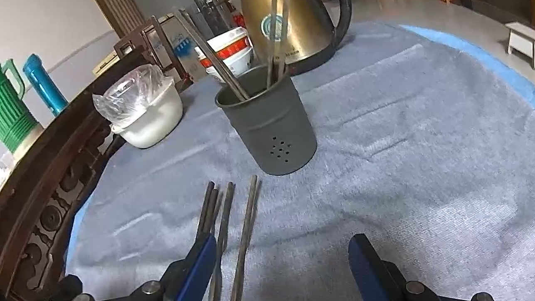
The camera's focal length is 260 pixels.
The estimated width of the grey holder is 7.1 centimeters.
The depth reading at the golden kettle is 40.9 centimeters.
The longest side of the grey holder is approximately 12.2 centimeters.
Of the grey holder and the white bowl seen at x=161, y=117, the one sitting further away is the white bowl.
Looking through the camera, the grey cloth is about 18.4 centimeters away.
